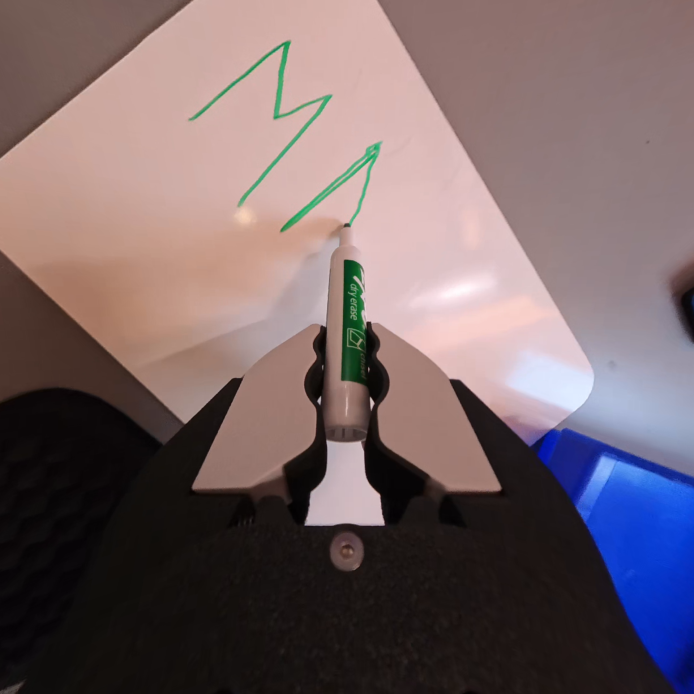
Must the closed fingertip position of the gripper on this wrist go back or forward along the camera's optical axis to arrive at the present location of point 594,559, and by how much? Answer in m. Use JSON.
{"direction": "back", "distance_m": 0.092}

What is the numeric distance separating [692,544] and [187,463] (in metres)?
0.403

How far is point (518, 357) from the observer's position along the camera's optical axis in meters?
0.198

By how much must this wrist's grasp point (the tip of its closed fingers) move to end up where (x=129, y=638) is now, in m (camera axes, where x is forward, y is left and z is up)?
(-0.104, 0.030, -0.049)

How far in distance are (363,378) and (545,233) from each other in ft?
0.555

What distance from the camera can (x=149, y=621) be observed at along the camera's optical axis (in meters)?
0.042

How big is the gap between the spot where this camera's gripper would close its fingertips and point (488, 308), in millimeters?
104

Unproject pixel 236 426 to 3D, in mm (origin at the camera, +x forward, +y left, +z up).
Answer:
(77, 29, -21)

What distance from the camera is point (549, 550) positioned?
0.174 feet

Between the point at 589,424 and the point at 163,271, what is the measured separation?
0.303 metres

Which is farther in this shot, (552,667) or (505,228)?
(505,228)

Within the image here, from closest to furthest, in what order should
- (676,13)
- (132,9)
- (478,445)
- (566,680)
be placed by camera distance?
(566,680) < (478,445) < (132,9) < (676,13)

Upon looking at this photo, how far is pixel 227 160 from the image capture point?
155mm

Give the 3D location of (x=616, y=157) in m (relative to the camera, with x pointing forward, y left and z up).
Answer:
(0.185, -0.171, 0.120)

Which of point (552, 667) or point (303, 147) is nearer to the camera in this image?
point (552, 667)

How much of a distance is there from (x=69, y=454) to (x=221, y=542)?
16.0 cm

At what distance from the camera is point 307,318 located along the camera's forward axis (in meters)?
0.175

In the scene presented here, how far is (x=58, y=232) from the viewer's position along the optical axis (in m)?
0.150

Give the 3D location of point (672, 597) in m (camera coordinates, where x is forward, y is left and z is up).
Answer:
(0.256, -0.286, -0.220)

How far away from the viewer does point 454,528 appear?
5.2 centimetres

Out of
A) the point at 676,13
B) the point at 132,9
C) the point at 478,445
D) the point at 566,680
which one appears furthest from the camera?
the point at 676,13

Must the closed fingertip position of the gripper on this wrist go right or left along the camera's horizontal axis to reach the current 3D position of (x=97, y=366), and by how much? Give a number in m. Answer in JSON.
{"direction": "left", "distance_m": 0.141}

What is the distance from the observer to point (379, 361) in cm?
10.2

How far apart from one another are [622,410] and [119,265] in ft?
1.136

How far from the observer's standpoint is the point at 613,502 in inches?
9.04

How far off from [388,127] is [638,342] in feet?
0.745
